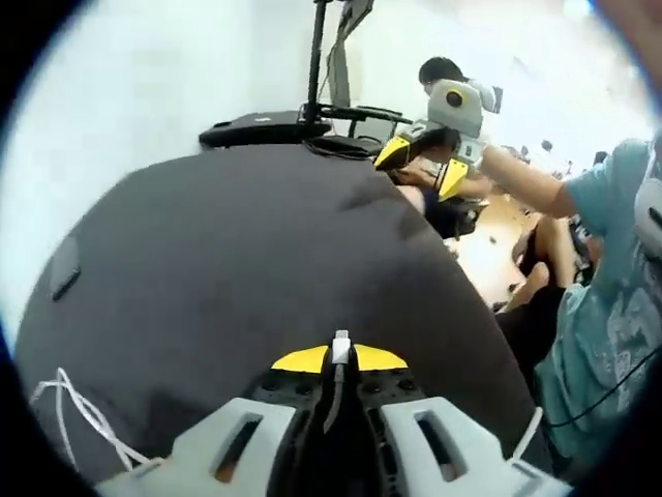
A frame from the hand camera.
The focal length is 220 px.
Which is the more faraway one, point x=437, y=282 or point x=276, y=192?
Point x=276, y=192
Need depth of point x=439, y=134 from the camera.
9.2 inches
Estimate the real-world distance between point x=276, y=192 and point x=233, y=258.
5.5 inches
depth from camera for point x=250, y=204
10.2 inches
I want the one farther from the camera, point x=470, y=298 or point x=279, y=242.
Point x=279, y=242
